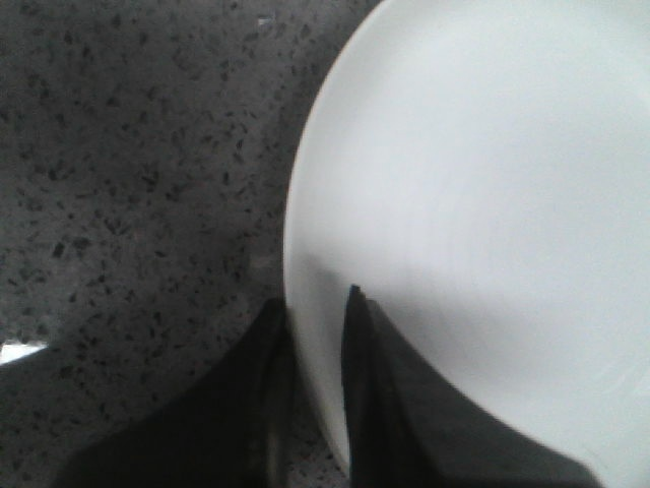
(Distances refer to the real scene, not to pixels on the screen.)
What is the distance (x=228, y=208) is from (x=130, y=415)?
0.185 ft

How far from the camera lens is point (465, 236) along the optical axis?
15.1 centimetres

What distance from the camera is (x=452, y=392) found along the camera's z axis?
8.3 cm

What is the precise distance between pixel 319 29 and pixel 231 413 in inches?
4.36

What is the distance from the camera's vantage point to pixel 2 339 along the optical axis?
11.6cm

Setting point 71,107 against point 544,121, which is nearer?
point 71,107

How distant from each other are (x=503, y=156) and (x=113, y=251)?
0.116 metres

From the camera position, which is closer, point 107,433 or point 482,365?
point 107,433

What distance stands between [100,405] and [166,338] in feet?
0.070

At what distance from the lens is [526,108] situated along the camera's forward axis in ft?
0.519

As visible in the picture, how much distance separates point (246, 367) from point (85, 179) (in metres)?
0.068

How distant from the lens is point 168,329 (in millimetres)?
128

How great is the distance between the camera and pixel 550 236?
0.160 meters

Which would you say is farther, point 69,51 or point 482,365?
point 482,365

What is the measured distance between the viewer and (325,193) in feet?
0.450

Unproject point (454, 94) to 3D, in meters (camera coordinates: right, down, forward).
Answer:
(0.039, -0.038, 0.151)

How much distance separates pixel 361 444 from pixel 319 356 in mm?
37

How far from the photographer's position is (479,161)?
6.02 inches

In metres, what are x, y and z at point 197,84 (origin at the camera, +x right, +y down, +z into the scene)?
(-0.034, -0.036, 0.133)

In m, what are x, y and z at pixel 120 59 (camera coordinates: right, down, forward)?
(-0.052, -0.041, 0.128)

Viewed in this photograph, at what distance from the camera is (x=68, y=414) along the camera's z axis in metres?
0.120
